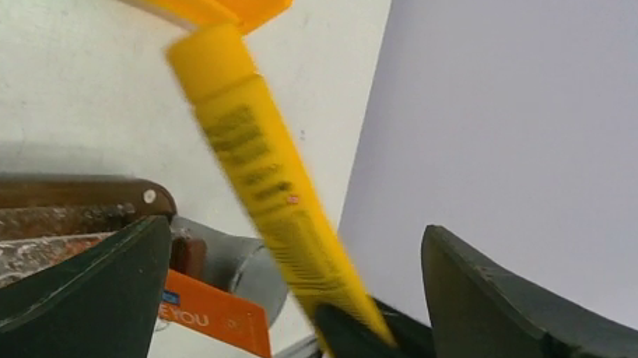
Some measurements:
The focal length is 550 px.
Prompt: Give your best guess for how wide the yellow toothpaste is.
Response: 2.5 centimeters

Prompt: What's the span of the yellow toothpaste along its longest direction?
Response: 11.0 centimeters

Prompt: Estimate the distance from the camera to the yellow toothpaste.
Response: 18.9 centimeters

